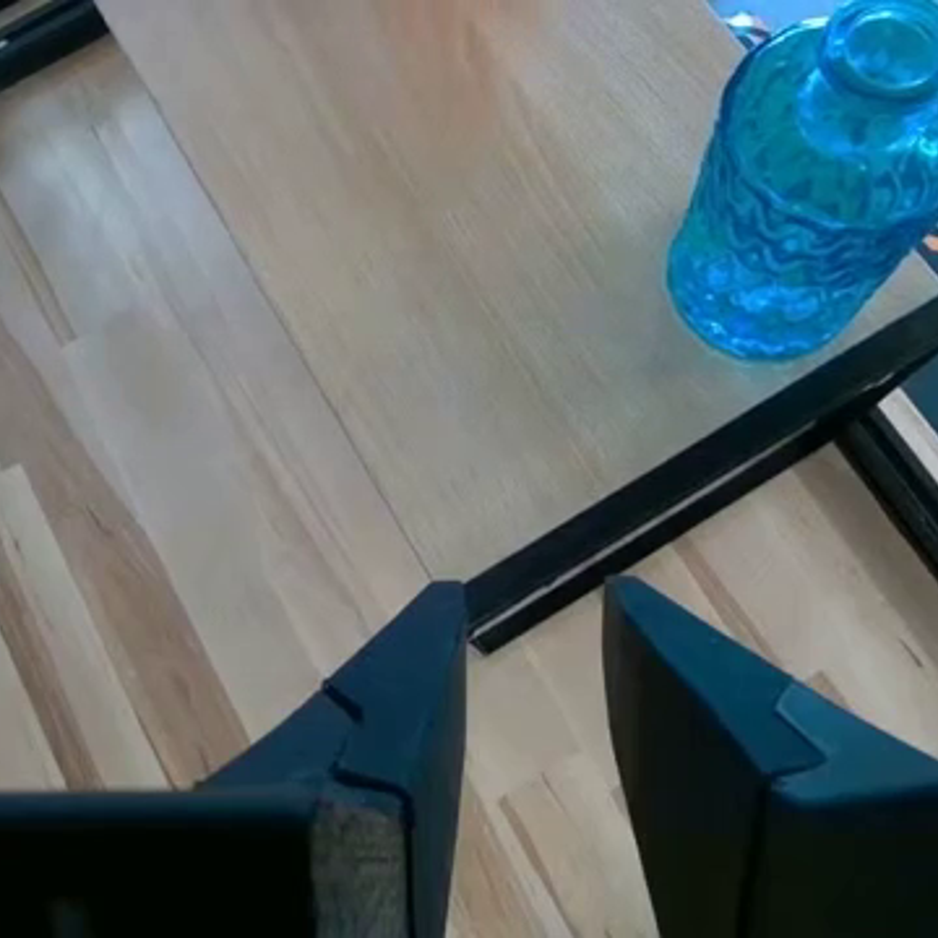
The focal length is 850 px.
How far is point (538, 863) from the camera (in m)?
0.38
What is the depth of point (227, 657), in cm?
41.6
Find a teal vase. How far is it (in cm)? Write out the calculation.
Position in the image: (824, 181)
Endpoints: (724, 86), (911, 252)
Size in the image = sqrt((911 - 724)^2 + (252 - 86)^2) = 250 px
Real size: about 6.3 cm
Distance from the camera = focal length * real size / size in the image = 850 * 6.3 / 250 = 21.4 cm
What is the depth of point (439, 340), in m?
0.29
